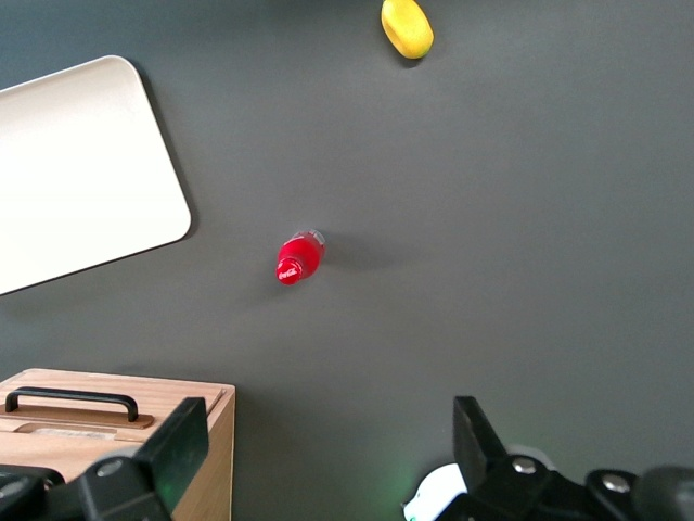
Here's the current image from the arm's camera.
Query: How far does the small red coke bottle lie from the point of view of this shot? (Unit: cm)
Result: Approximately 48.8 cm.
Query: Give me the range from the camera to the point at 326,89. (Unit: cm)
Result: Approximately 58.5 cm.
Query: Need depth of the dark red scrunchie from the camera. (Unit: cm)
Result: Not found.
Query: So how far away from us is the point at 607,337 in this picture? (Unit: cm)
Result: Approximately 66.1 cm.
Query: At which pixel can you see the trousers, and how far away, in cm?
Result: No trousers in this image.
